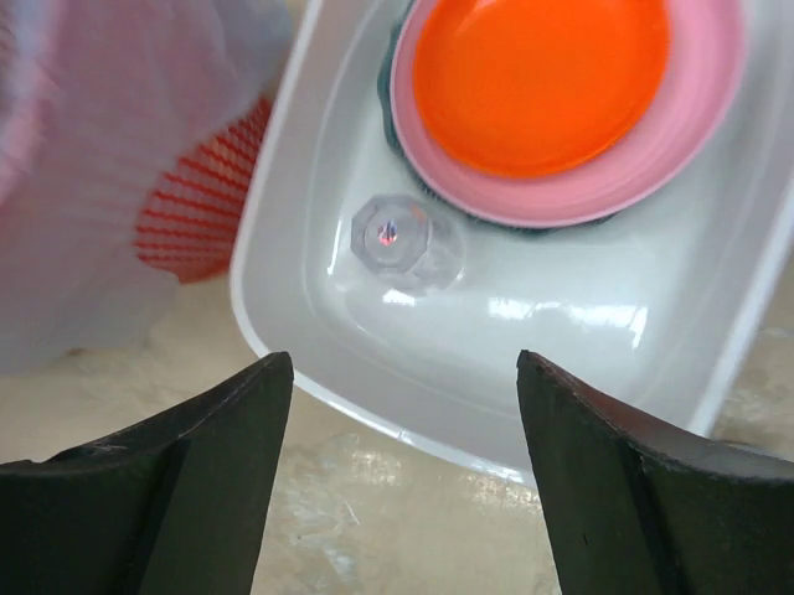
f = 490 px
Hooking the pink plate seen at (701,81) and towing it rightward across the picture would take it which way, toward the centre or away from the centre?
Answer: away from the centre
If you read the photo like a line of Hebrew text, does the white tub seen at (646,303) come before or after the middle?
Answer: before
